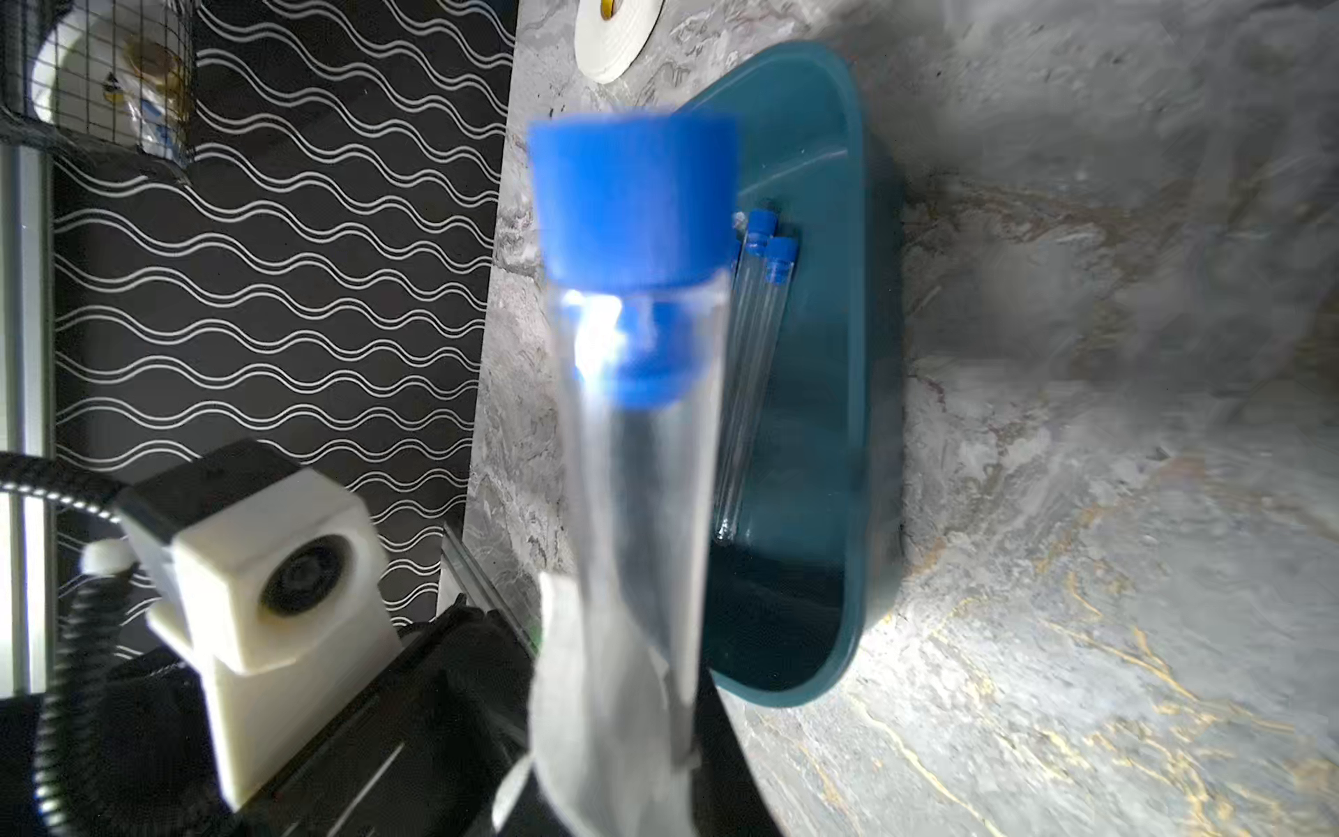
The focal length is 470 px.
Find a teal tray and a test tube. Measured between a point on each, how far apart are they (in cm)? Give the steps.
Teal tray: at (802, 582), depth ≈ 23.9 cm
Test tube: at (764, 312), depth ≈ 25.9 cm
Difference across the image ≈ 13.3 cm
Depth difference = 25.9 - 23.9 = 2.0 cm
Straight-line distance = sqrt(difference across the image^2 + depth difference^2) = sqrt(13.3^2 + 2.0^2) = 13.4 cm
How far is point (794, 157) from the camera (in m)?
0.240
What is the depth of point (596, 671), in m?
0.067
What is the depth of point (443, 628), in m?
0.160
